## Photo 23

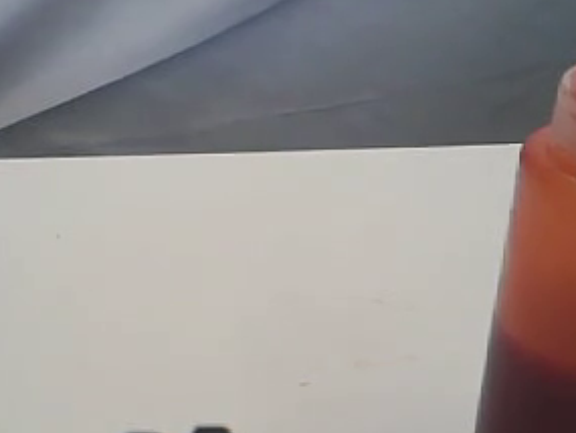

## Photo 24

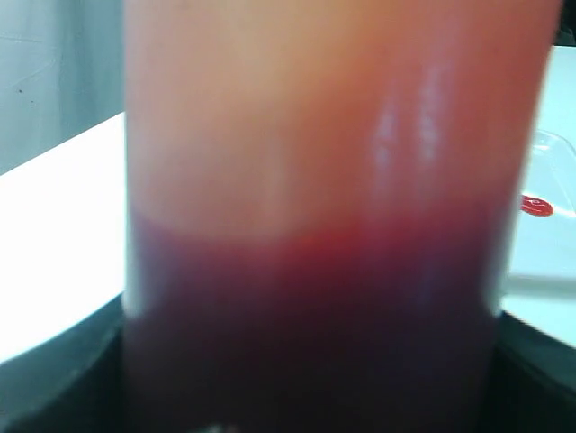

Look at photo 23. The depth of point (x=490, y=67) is 121.6 cm.
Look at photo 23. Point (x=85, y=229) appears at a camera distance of 59.6 cm.
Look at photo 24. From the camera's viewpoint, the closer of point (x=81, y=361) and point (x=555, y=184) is point (x=81, y=361).
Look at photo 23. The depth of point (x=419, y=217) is 62.2 cm.
